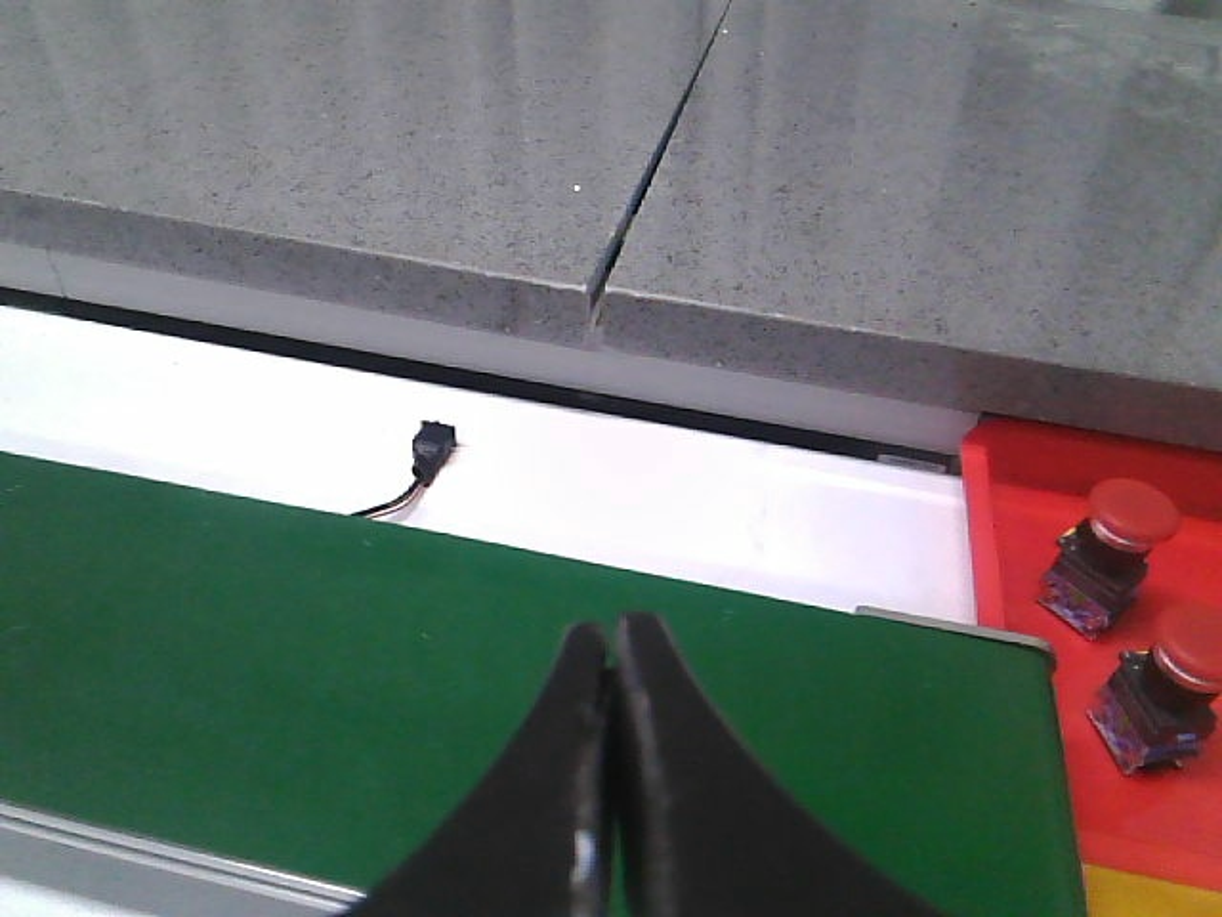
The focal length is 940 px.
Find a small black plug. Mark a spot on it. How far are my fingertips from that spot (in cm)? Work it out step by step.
Where the fingertips would meet: at (628, 695), depth: about 11.7 cm
Small black plug: at (434, 440), depth: about 53.5 cm
Ahead = object depth - fingertip depth = 53.5 - 11.7 = 41.8 cm
Right of the fingertips: about -10.0 cm
Down from the fingertips: about -3.0 cm
Distance = sqrt(ahead^2 + right^2 + down^2) = sqrt(41.8^2 + (-10.0)^2 + (-3.0)^2) = 43.1 cm
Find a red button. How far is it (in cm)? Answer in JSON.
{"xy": [1135, 511], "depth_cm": 42.3}
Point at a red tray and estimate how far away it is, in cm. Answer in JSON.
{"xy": [1028, 472], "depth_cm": 53.0}
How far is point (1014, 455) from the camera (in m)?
0.524
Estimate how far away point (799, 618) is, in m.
0.381
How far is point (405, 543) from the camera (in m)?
0.400
